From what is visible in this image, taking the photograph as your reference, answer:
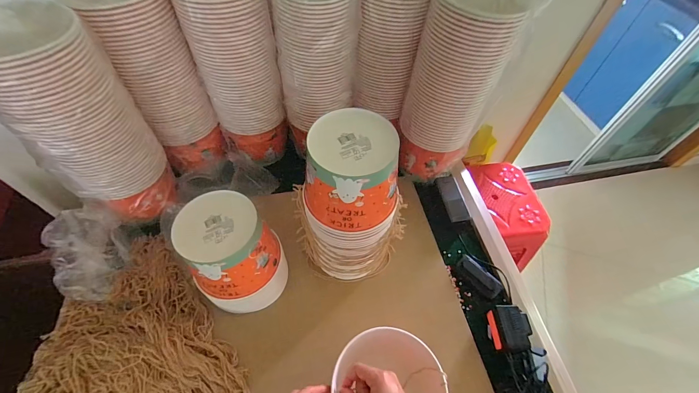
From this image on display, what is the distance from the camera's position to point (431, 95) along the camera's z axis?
62.4 centimetres

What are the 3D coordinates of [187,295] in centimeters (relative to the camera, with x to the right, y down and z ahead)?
(-31.8, 19.5, 61.3)

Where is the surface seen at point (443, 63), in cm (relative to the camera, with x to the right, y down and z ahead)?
(17.3, -24.4, 57.2)

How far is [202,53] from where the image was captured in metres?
0.575

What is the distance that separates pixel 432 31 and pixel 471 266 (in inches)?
18.88

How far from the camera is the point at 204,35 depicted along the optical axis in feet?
1.729

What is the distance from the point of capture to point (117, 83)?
0.515m

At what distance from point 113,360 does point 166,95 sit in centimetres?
47.4

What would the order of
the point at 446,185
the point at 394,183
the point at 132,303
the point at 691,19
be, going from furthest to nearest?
the point at 691,19
the point at 446,185
the point at 132,303
the point at 394,183

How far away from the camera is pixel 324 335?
2.008 ft

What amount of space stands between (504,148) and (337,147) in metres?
1.127

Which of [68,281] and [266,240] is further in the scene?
[68,281]

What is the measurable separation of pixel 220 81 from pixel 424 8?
40.8 centimetres

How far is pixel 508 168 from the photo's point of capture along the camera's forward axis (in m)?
1.106

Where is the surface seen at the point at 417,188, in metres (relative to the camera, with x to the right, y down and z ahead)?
(0.178, -0.021, 0.812)

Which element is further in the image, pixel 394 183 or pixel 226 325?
pixel 226 325

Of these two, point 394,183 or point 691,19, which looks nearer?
point 394,183

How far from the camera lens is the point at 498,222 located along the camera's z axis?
0.986 metres

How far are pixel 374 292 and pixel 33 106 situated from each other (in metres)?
0.632

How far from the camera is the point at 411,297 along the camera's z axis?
0.663 metres

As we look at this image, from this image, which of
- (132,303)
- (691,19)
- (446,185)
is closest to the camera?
(132,303)

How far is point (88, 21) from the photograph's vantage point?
472 millimetres

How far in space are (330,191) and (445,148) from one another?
0.377 m
